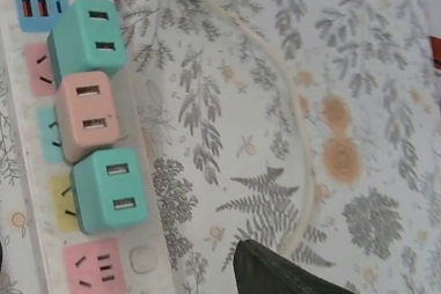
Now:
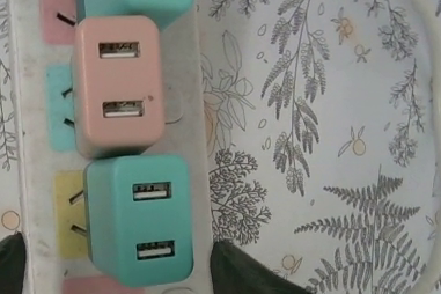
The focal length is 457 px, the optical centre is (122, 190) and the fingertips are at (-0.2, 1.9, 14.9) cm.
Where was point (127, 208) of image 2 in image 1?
[104, 180]
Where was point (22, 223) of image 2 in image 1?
[29, 217]
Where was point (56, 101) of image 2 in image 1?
[45, 131]
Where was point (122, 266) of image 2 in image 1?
[105, 215]
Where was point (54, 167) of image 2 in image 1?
[49, 173]
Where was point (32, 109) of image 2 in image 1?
[31, 137]
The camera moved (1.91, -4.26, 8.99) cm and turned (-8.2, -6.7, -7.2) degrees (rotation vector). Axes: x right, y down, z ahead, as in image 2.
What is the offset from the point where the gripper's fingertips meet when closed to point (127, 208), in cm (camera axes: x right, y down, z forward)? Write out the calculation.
In image 1: (104, 180)
Lens distortion: small
Without the rotation = (104, 180) rotated by (8.2, 6.7, 7.2) degrees = (163, 115)
Shift in y = 115 - 208 = -93 px
Pixels from centre = 115 - 190 = -75 px
Depth = (focal length × move down - pixels from centre × move ahead) / shift = (457 × (-4.26) - (-75) × 8.99) / (-93) = (-1946.82 - (-674.25)) / (-93) = -1272.57 / (-93) = 13.7 cm
Right of the camera = (x - centre x) × depth / focal length = (127 - 122) × 13.7 / 457 = 0.1 cm
Down from the camera = (y - centre y) × depth / focal length = (208 - 190) × 13.7 / 457 = 0.5 cm
From the fingertips = (right, down, depth) - fingertips = (0.1, 0.5, 13.7) - (-0.2, 1.9, 14.9) = (0.3, -1.4, -1.2) cm
Between the fingers? maybe
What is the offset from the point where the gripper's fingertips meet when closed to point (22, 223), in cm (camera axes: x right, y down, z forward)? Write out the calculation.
In image 1: (29, 217)
Lens distortion: small
Without the rotation = (29, 217) rotated by (8.2, 6.7, 7.2) degrees = (85, 143)
Shift in y = 143 - 223 = -80 px
Pixels from centre = 143 - 190 = -47 px
Depth = (focal length × move down - pixels from centre × move ahead) / shift = (457 × (-4.26) - (-47) × 8.99) / (-80) = (-1946.82 - (-422.53)) / (-80) = -1524.29 / (-80) = 19.1 cm
Right of the camera = (x - centre x) × depth / focal length = (22 - 122) × 19.1 / 457 = -4.2 cm
Down from the camera = (y - centre y) × depth / focal length = (223 - 190) × 19.1 / 457 = 1.4 cm
From the fingertips = (right, down, depth) - fingertips = (-4.2, 1.4, 19.1) - (-0.2, 1.9, 14.9) = (-4.0, -0.5, 4.2) cm
Between the fingers? no
